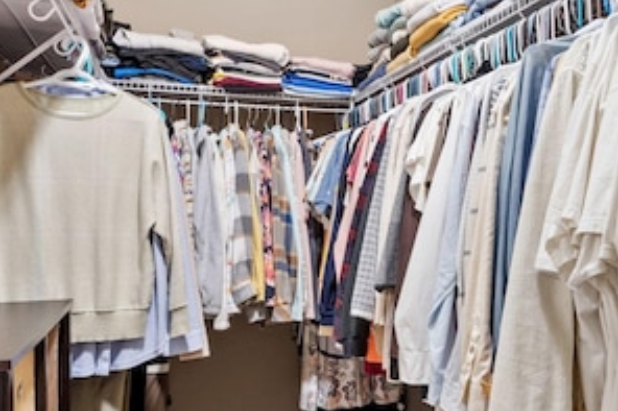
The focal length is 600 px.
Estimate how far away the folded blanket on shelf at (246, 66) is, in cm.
262.0
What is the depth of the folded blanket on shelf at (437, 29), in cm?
204.2
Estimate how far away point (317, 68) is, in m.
2.812
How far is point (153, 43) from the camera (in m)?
2.469
